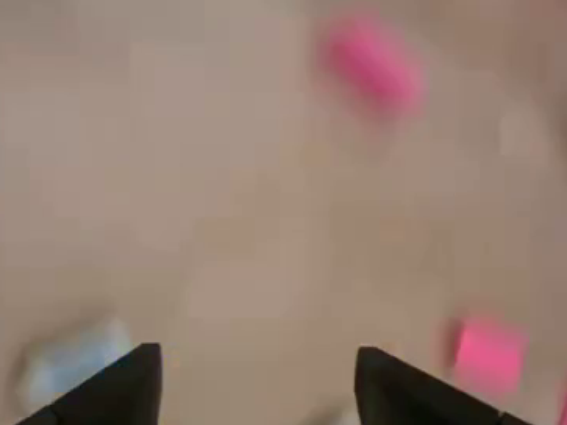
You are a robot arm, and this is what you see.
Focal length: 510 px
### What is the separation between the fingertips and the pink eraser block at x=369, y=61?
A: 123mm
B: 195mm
B: 195mm

